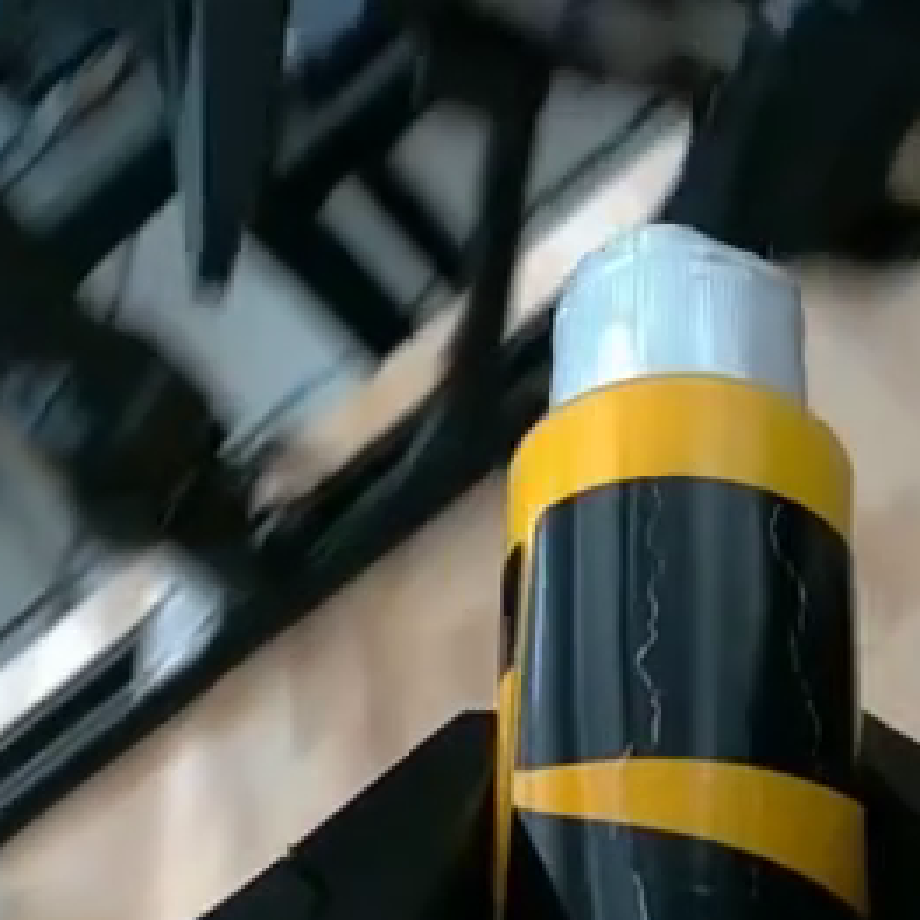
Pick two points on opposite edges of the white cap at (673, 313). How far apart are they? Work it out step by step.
Actual span ≈ 2.3 cm
Edges: (556, 315), (798, 312)
Span in the image = √((798 - 556)² + (315 - 312)²) = 242 px
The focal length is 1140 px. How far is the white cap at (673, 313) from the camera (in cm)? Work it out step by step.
Distance from the camera = focal length · actual span / span in the image = 1140 · 2.3 / 242 = 10.8 cm
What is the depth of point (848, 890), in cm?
8.1
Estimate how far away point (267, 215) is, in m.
0.963
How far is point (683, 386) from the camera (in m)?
0.095
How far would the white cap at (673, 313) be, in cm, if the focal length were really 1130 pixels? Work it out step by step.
Distance from the camera = focal length · actual span / span in the image = 1130 · 2.3 / 242 = 10.7 cm
